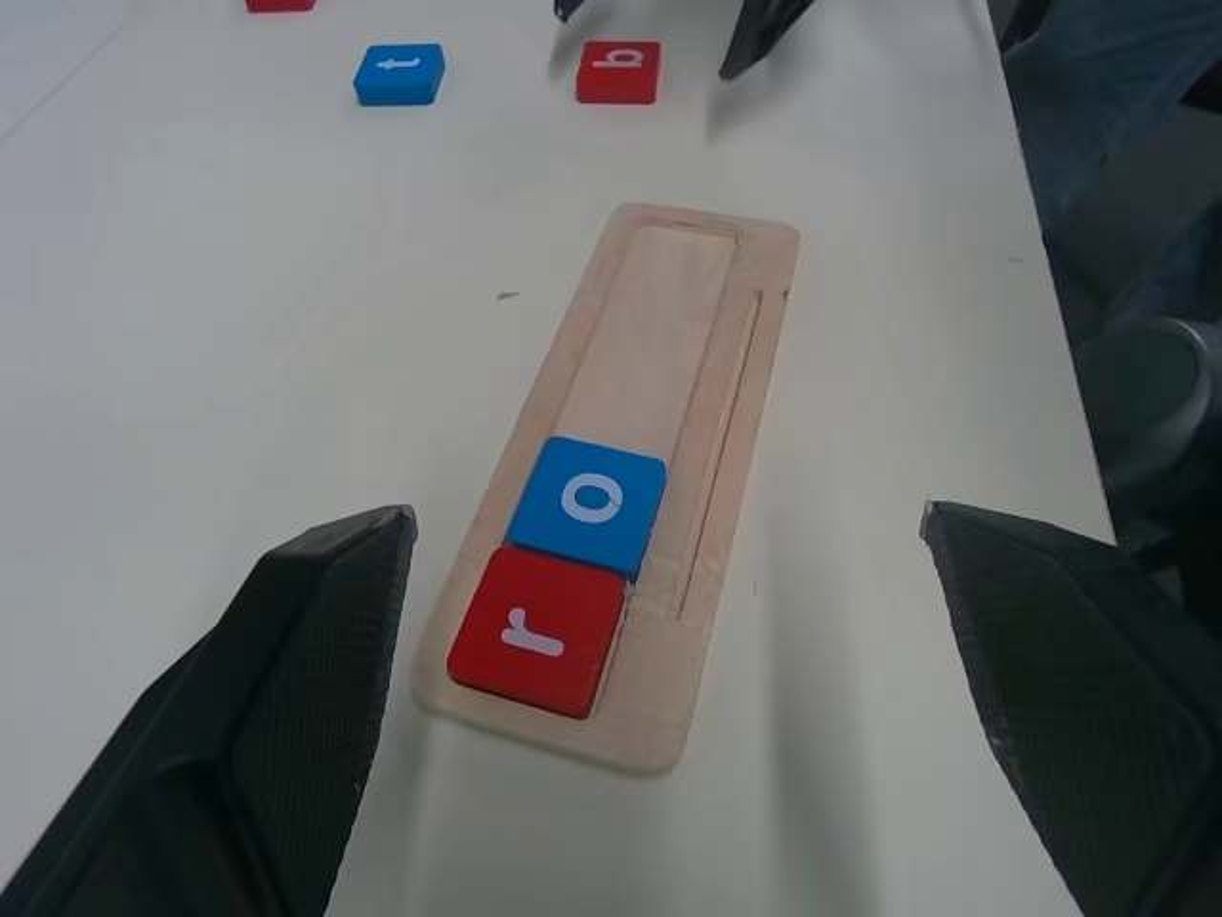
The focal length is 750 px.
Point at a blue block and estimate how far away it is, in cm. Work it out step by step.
Pixel: (592, 497)
Endpoints: (528, 484), (652, 522)
Size in pixels = √((652 - 528)² + (522 - 484)²) = 130 px
Physical size ≈ 2.8 cm
Distance = focal length · physical size / size in pixels = 750 · 2.8 / 130 = 16.2 cm
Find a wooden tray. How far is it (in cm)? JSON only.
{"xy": [663, 348], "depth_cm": 19.0}
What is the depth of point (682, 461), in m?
0.165
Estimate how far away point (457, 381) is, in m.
0.192
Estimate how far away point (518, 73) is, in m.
0.282
